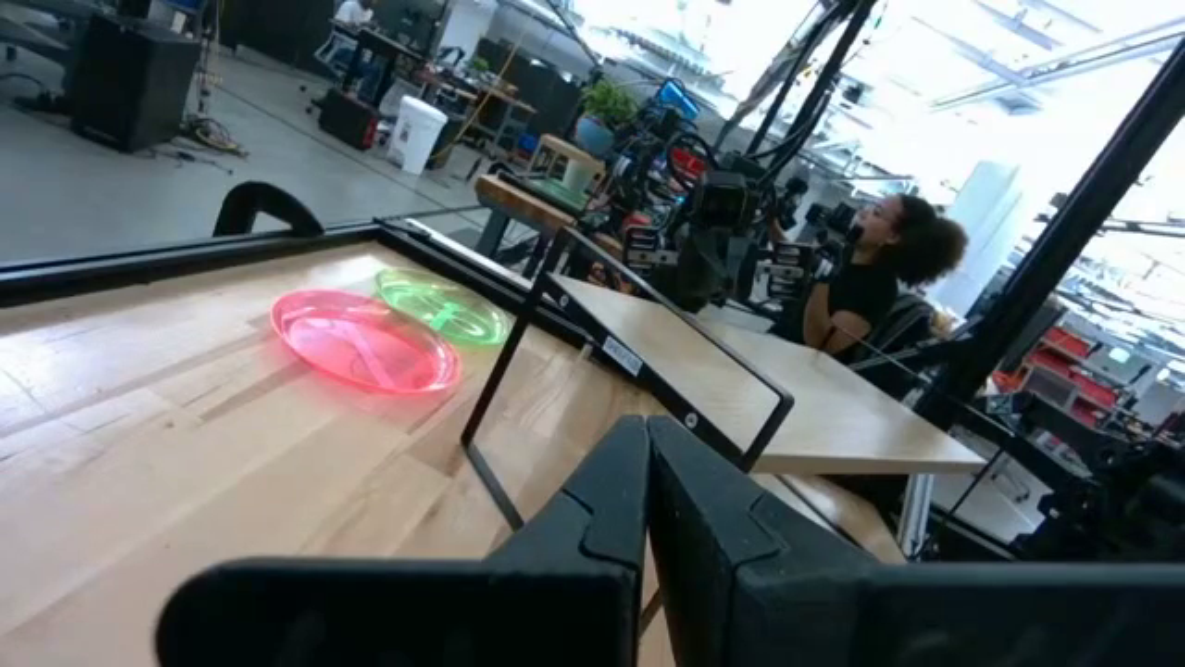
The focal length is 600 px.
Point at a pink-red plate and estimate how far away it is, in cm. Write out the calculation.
Location: (339, 327)
Edges: (280, 300), (449, 385)
Apparent span = √((449 - 280)² + (385 - 300)²) = 189 px
True span ≈ 16.2 cm
Depth = focal length × true span / apparent span = 600 × 16.2 / 189 = 51.4 cm
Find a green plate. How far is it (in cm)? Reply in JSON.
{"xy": [426, 297], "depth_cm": 69.0}
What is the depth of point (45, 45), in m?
2.98
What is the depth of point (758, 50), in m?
4.13
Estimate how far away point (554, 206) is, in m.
1.91
